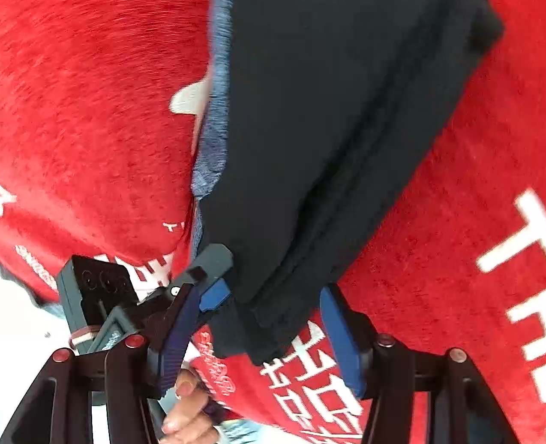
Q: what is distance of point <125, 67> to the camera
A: 8.2 inches
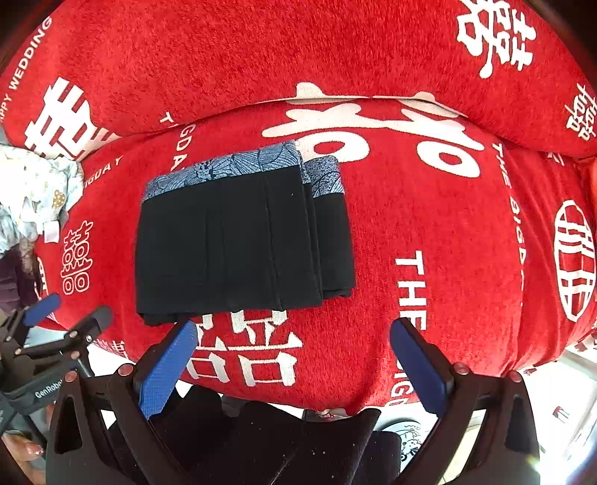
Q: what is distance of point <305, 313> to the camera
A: 11.4 inches
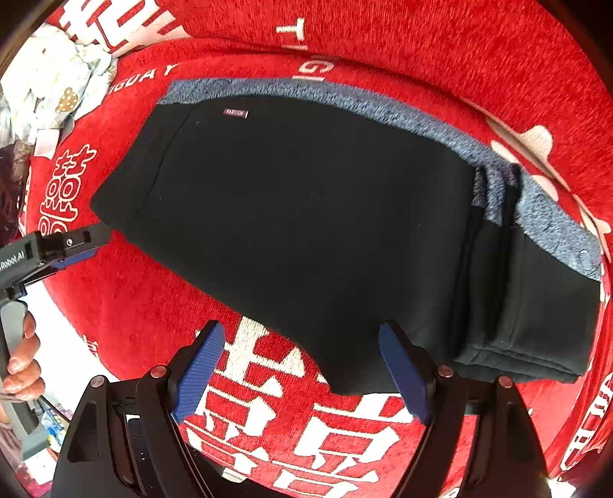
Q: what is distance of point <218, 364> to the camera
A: 6.8 inches
